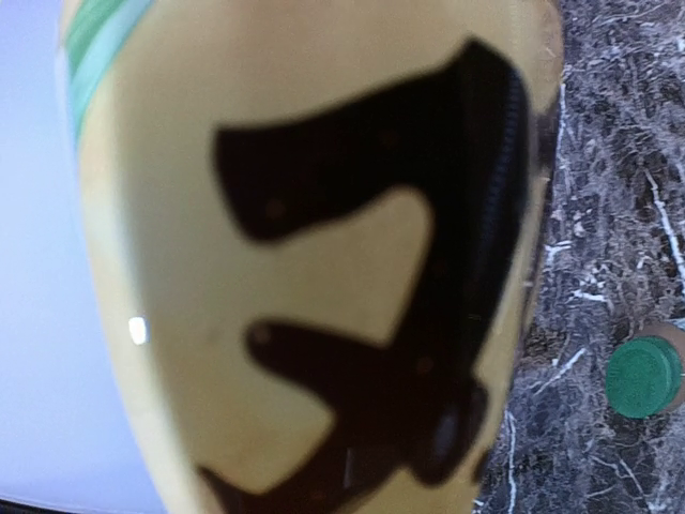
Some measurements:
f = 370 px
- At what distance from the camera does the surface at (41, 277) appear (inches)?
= 18.5
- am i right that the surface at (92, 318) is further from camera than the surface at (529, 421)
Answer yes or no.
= yes
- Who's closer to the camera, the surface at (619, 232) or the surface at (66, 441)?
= surface at (619, 232)
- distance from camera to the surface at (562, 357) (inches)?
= 13.0
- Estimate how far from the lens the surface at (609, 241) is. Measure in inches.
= 11.3
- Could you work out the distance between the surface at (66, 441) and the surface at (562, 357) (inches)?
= 29.4
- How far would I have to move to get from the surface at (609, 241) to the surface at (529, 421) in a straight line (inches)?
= 8.7
